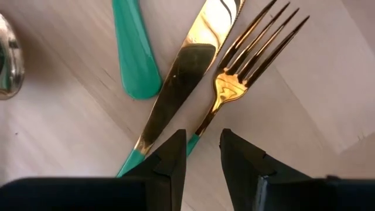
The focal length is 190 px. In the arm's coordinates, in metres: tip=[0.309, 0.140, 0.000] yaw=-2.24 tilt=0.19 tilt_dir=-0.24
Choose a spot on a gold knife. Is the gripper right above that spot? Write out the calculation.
Gold knife: at (184, 79)
Going straight down, the gripper lands at: (205, 133)
Gap right in the image ≈ -0.012 m
Gap up in the image ≈ 0.031 m
Image right, in the arm's axes = (cos(yaw), sin(yaw)) = (cos(-2.24), sin(-2.24)) = (-0.620, -0.784)
Image up, in the arm's axes = (-sin(yaw), cos(yaw)) = (0.784, -0.620)
Move = gap right × image right + gap up × image up = -0.012 × (-0.620, -0.784) + 0.031 × (0.784, -0.620) = (0.032, -0.010) m
Target = tip + move = (0.309, 0.140) + (0.032, -0.010) = (0.341, 0.130) m
Length of the move = √(0.032² + (-0.010)²) = 0.034 m
Lined up (within 0.02 m)? 0.034 ≥ 0.02, so no
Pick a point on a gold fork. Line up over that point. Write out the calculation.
Gold fork: at (230, 87)
Going straight down, the gripper lands at: (205, 133)
Gap right in the image ≈ 0.015 m
Gap up in the image ≈ 0.027 m
Image right, in the arm's axes = (cos(yaw), sin(yaw)) = (cos(-2.24), sin(-2.24)) = (-0.620, -0.784)
Image up, in the arm's axes = (-sin(yaw), cos(yaw)) = (0.784, -0.620)
Move = gap right × image right + gap up × image up = 0.015 × (-0.620, -0.784) + 0.027 × (0.784, -0.620) = (0.012, -0.029) m
Target = tip + move = (0.309, 0.140) + (0.012, -0.029) = (0.321, 0.111) m
Length of the move = √(0.012² + (-0.029)²) = 0.031 m
Already lined up (within 0.02 m)? 0.031 ≥ 0.02, so no
